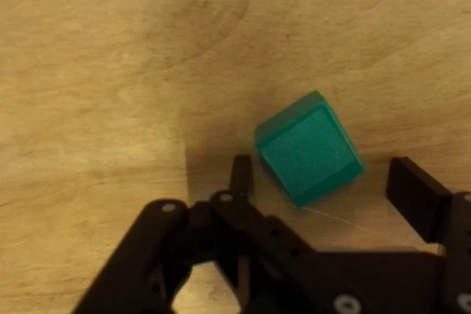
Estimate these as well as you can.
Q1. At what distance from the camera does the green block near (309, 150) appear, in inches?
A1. 5.5 in.

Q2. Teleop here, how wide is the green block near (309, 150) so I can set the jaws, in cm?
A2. 3.5 cm.

